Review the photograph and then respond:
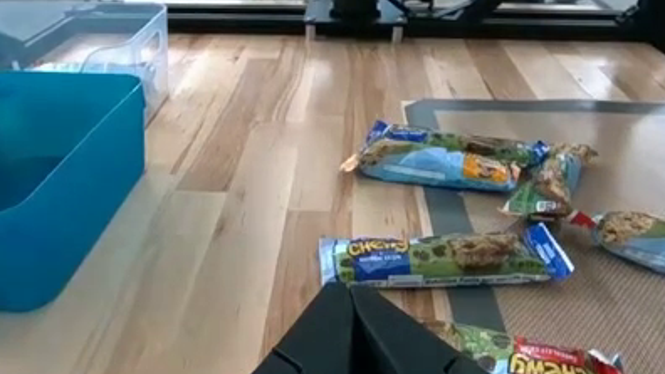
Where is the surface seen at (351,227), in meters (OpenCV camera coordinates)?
(0.012, 0.027, 0.360)

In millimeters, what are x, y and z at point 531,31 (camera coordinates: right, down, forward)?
(255, -200, 723)

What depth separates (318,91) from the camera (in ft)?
1.847

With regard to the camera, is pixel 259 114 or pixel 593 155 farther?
pixel 259 114

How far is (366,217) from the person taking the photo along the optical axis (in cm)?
37.0

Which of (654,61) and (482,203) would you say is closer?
(482,203)

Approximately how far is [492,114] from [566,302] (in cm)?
25.6

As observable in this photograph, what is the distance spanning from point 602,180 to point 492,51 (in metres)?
0.311

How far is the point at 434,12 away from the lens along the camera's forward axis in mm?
742

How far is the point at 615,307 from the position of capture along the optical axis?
11.72 inches

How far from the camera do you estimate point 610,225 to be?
1.071 feet

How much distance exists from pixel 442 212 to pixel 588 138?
189 millimetres

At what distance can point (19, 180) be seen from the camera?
40.1cm

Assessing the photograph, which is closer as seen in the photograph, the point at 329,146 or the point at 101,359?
the point at 101,359

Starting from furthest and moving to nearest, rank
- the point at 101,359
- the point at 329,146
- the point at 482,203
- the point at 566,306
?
the point at 329,146, the point at 482,203, the point at 566,306, the point at 101,359

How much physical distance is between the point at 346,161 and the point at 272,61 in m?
0.273

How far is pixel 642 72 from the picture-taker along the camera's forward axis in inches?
24.54

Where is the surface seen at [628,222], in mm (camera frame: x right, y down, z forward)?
(174, 21, 327)

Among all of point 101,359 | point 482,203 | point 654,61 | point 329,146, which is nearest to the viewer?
point 101,359

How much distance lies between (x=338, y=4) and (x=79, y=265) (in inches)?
19.70

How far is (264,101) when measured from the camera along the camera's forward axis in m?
0.540

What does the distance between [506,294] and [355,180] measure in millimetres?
147

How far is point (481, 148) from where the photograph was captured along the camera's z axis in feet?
1.339
